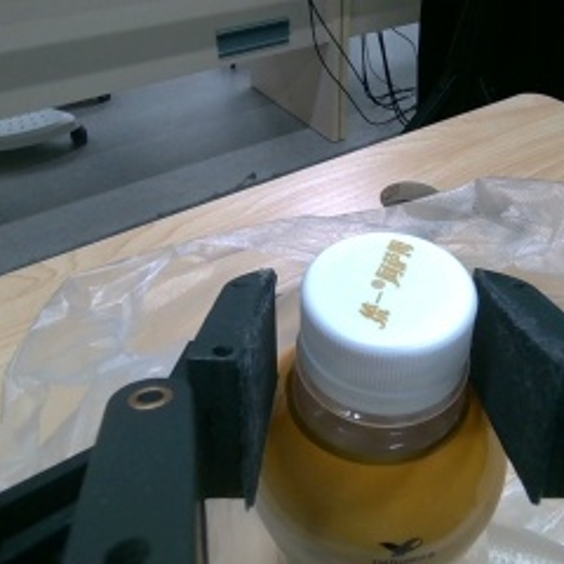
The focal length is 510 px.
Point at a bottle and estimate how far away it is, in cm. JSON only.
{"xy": [384, 471], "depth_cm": 7.9}
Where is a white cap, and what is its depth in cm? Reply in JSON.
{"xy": [391, 301], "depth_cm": 7.2}
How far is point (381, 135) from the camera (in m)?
1.707
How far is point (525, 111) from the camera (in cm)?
51.0
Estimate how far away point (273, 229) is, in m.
0.229
